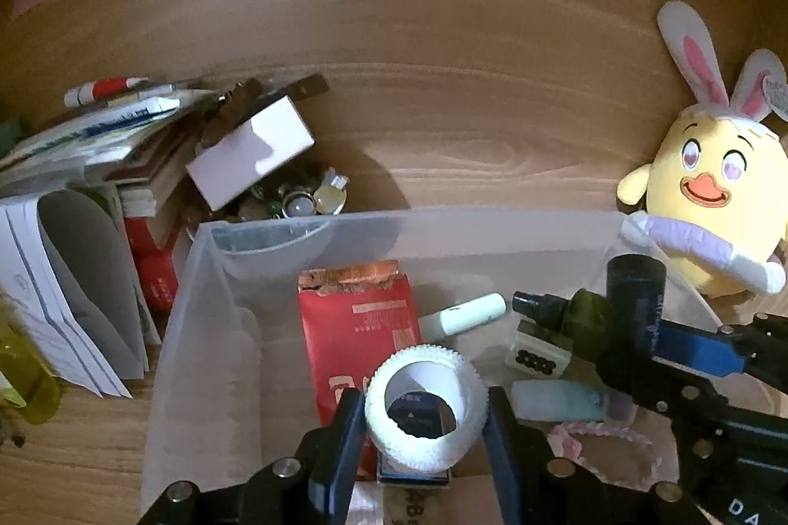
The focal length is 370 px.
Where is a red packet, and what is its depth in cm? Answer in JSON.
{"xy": [360, 316], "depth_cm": 17.0}
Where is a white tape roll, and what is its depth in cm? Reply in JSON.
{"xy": [437, 371], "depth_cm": 11.8}
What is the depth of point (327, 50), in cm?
20.3
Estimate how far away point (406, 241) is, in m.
0.193
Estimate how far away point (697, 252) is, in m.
0.229
